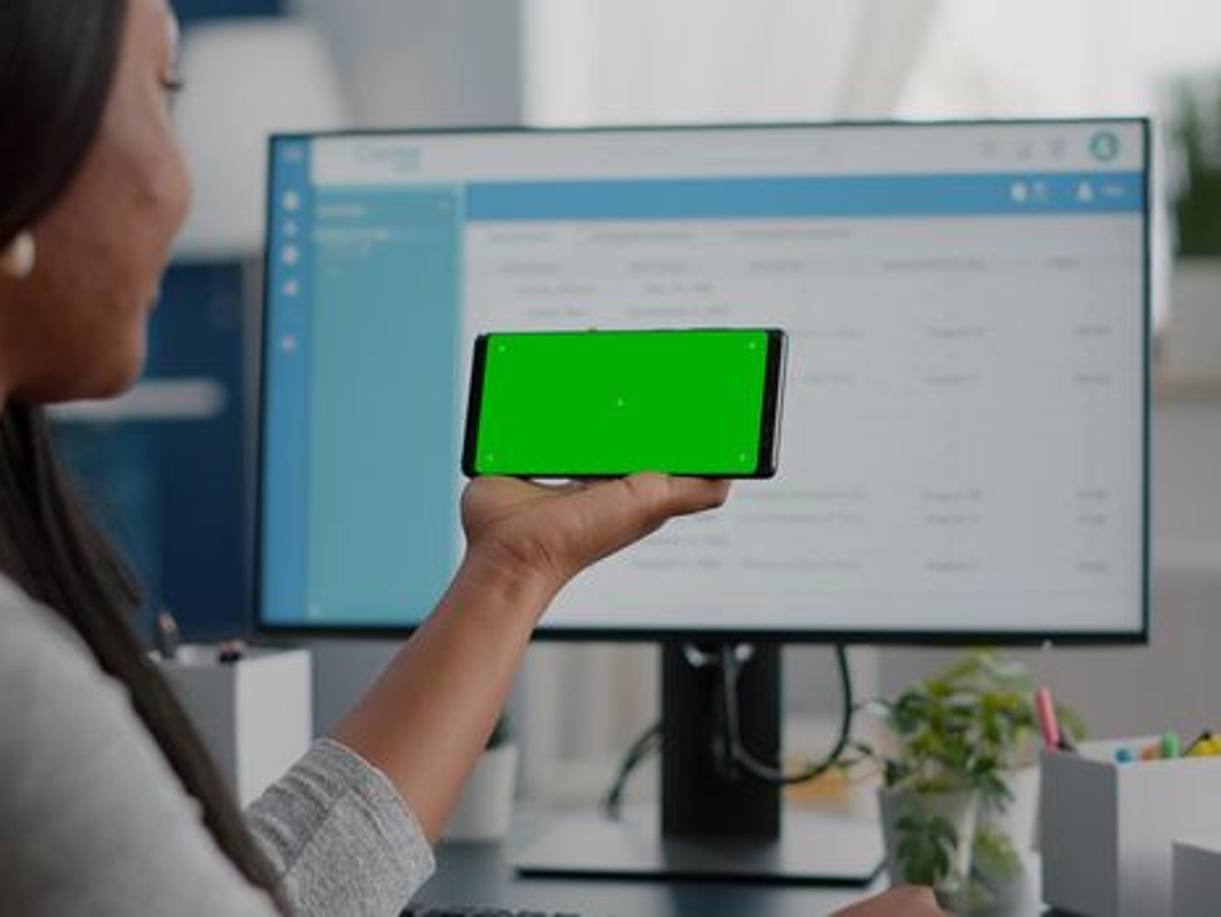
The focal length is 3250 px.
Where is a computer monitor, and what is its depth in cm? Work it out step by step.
Pixel: (729, 229)
Edges: (265, 347), (1146, 386)
Span in the image = sqrt((1146 - 265)^2 + (386 - 347)^2) = 882 px
True span: about 55.6 cm
Depth = focal length * true span / span in the image = 3250 * 55.6 / 882 = 204.9 cm
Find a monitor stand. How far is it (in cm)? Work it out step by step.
Pixel: (711, 800)
Edges: (514, 847), (873, 821)
Span in the image = sqrt((873 - 514)^2 + (847 - 821)^2) = 360 px
True span: about 23.7 cm
Depth = focal length * true span / span in the image = 3250 * 23.7 / 360 = 214.0 cm
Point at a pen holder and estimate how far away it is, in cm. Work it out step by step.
Pixel: (247, 711)
Edges: (203, 645), (286, 768)
Span in the image = sqrt((286 - 203)^2 + (768 - 645)^2) = 148 px
True span: about 9.3 cm
Depth = focal length * true span / span in the image = 3250 * 9.3 / 148 = 204.2 cm
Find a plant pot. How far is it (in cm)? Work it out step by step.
Pixel: (934, 810)
Edges: (881, 808), (970, 850)
Span in the image = sqrt((970 - 881)^2 + (850 - 808)^2) = 98 px
True span: about 5.9 cm
Depth = focal length * true span / span in the image = 3250 * 5.9 / 98 = 195.7 cm
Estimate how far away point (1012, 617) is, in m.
2.021
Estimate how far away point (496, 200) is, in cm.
209.9
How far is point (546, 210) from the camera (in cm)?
209.0
